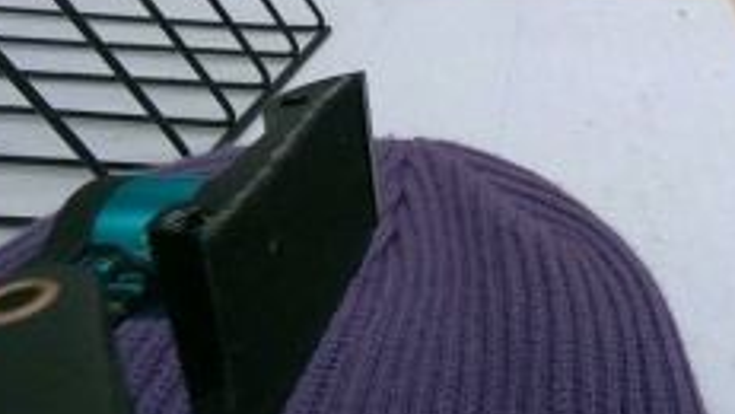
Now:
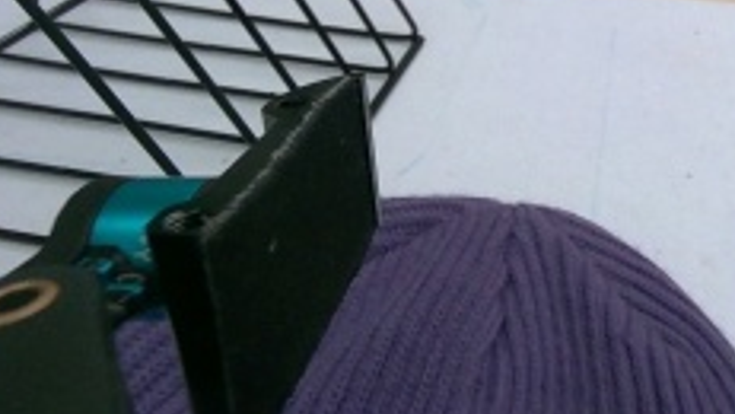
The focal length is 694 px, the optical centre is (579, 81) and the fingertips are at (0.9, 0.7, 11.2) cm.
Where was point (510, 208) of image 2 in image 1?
[406, 142]
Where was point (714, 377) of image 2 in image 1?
[602, 259]
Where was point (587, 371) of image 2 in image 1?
[475, 260]
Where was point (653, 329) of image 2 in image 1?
[544, 224]
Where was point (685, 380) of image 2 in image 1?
[573, 261]
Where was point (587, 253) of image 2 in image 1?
[482, 173]
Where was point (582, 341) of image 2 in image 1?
[471, 238]
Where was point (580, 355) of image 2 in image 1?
[469, 249]
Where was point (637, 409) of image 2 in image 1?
[523, 283]
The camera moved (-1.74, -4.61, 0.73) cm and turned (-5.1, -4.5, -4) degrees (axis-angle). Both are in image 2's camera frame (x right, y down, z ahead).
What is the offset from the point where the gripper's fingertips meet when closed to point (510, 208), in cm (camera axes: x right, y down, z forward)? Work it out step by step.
Same point in image 1: (406, 142)
Lens distortion: small
Corrected for the turn = (406, 142) rotated by (5.1, 4.5, 4) degrees = (462, 70)
Parallax in y = 70 - 208 = -138 px
Pixels from centre = 70 - 81 = -11 px
Depth = (focal length * move down - pixels from centre * move ahead) / parallax = (694 * (-4.61) - (-11) * 0.73) / (-138) = (-3199.34 - (-8.03)) / (-138) = -3191.31 / (-138) = 23.1 cm
Right of the camera = (x - centre x) * depth / focal length = (510 - 579) * 23.1 / 694 = -2.3 cm
Down from the camera = (y - centre y) * depth / focal length = (208 - 81) * 23.1 / 694 = 4.2 cm
From the fingertips = (right, down, depth) - fingertips = (-2.3, 4.2, 23.1) - (0.9, 0.7, 11.2) = (-3.2, 3.5, 11.9) cm
Between the fingers? no
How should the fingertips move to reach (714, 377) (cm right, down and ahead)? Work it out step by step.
Same point in image 1: (602, 259)
Lens distortion: small
Corrected for the turn = (602, 259) rotated by (5.1, 4.5, 4) degrees = (646, 198)
Parallax in y = 198 - 377 = -179 px
Pixels from centre = 198 - 81 = 117 px
Depth = (focal length * move down - pixels from centre * move ahead) / parallax = (694 * (-4.61) - 117 * 0.73) / (-179) = (-3199.34 - 85.41) / (-179) = -3284.75 / (-179) = 18.4 cm
Right of the camera = (x - centre x) * depth / focal length = (714 - 579) * 18.4 / 694 = 3.6 cm
Down from the camera = (y - centre y) * depth / focal length = (377 - 81) * 18.4 / 694 = 7.8 cm
From the fingertips = (right, down, depth) - fingertips = (3.6, 7.8, 18.4) - (0.9, 0.7, 11.2) = (2.7, 7.1, 7.2) cm
Between the fingers? no
